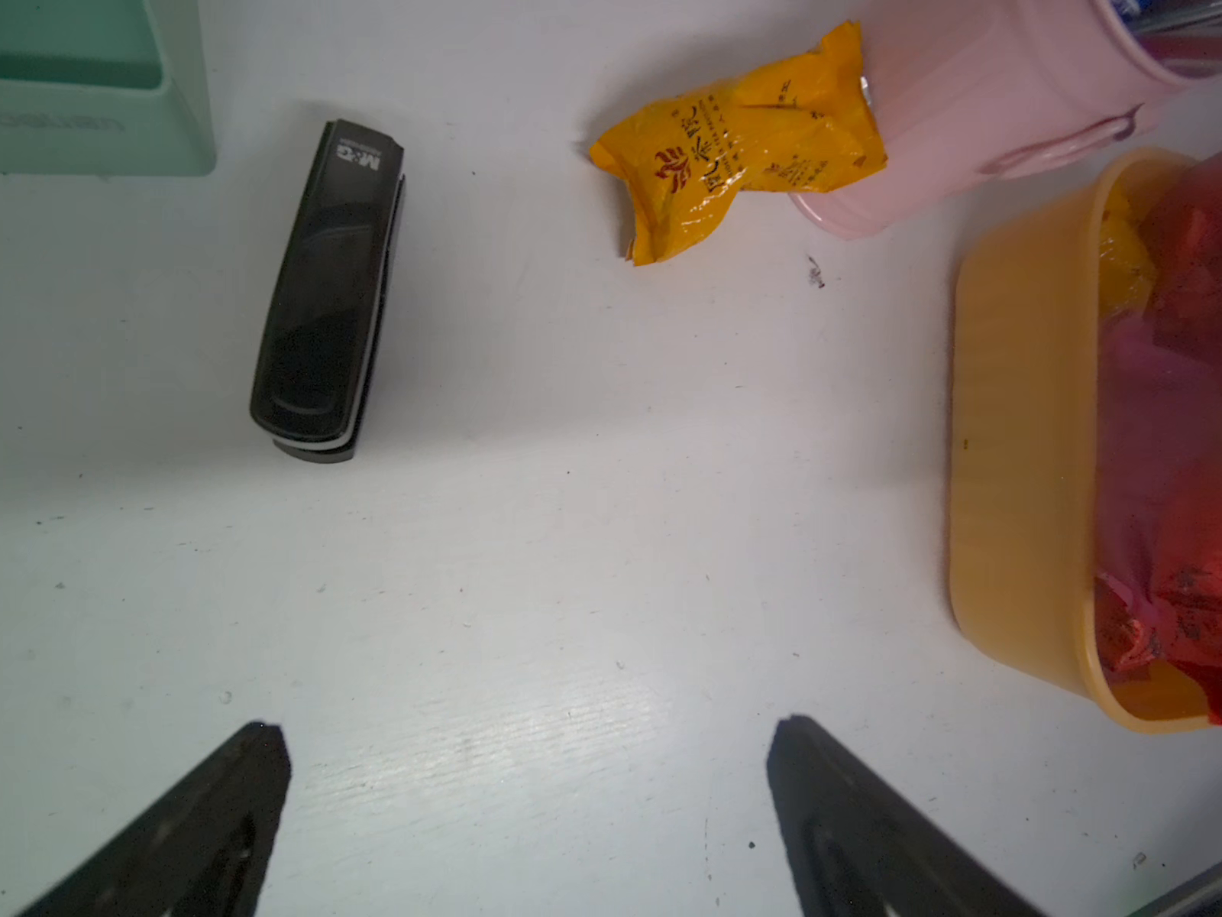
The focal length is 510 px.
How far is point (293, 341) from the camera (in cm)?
15.3
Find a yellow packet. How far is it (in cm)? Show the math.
Position in the image: (777, 128)
Endpoints: (630, 192), (863, 96)
Size in pixels = sqrt((863 - 630)^2 + (192 - 96)^2) = 252 px
Physical size: about 9.7 cm
Distance from the camera = focal length * physical size / size in pixels = 510 * 9.7 / 252 = 19.6 cm
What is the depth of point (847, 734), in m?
0.260
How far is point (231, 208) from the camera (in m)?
0.186
